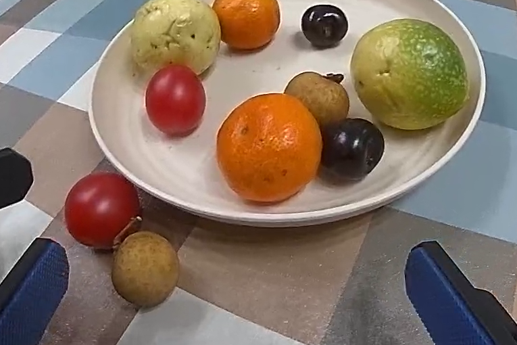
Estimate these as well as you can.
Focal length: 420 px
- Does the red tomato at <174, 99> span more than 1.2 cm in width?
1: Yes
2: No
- 1
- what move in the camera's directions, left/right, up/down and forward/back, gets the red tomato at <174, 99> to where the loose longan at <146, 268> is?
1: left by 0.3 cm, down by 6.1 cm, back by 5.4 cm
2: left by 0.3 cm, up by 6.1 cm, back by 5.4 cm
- 1
